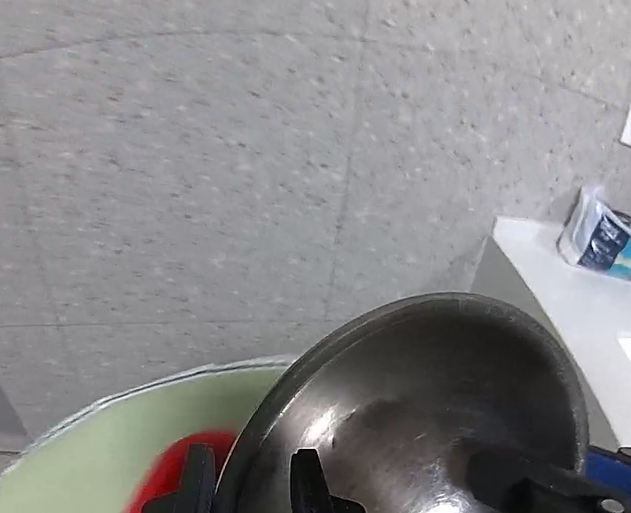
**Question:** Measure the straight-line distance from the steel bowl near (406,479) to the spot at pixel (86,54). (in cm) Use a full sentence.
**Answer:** Measured point to point, the steel bowl near (406,479) and the spot at pixel (86,54) are 79.0 cm apart.

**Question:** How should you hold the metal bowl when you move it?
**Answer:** Grip it firmly by the rim and keep it steady so it doesn't slip or tip.

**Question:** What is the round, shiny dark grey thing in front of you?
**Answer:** A metal bowl

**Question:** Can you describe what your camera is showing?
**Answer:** A shiny metal bowl is near your black gripper fingers, above a pale green surface with something red on it, with a speckled grey tiled floor and a white surface holding a small packet beyond.

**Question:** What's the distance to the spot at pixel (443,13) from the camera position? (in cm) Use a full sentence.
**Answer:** The estimated depth of the spot at pixel (443,13) from the camera is 70.9 cm.

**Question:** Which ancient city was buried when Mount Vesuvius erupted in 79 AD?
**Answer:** Pompeii was buried by the eruption, along with nearby towns such as Herculaneum.

